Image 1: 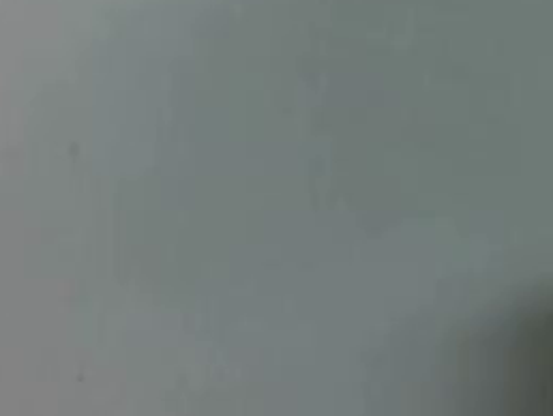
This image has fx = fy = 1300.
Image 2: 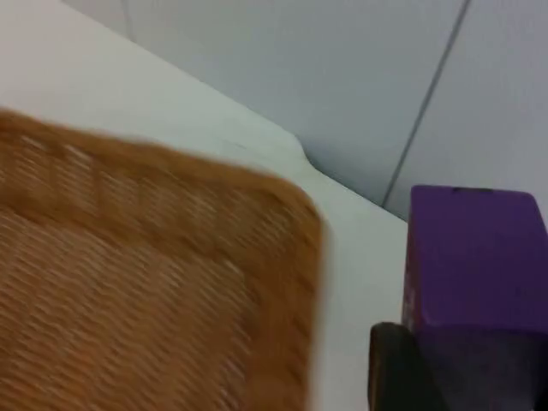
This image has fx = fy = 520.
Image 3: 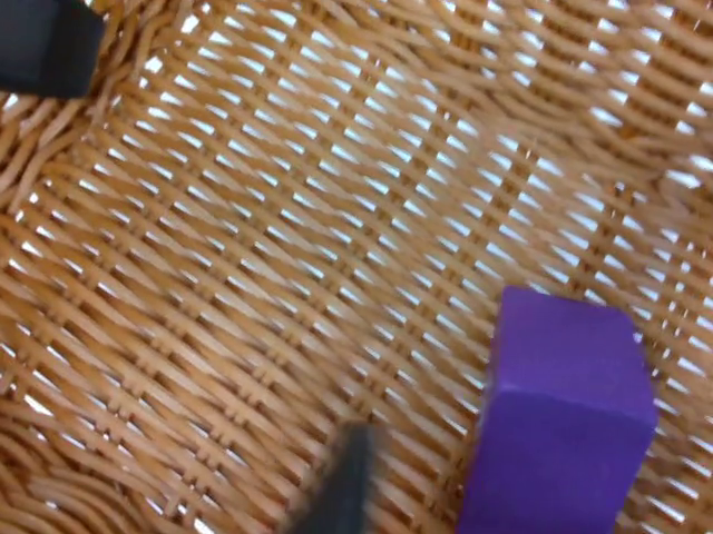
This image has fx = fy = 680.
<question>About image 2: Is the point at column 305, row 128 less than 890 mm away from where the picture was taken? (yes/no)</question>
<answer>Yes</answer>
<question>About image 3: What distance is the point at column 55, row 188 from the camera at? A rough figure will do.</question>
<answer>Roughly 207 mm from the viewpoint.</answer>
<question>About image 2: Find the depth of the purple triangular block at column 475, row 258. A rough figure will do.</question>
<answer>About 123 mm from the camera.</answer>
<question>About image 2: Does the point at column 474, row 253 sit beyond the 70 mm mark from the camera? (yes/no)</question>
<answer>Yes</answer>
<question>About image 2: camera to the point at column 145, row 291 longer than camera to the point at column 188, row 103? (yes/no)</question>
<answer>No</answer>
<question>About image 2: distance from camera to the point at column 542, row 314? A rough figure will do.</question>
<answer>Estimated at 111 mm.</answer>
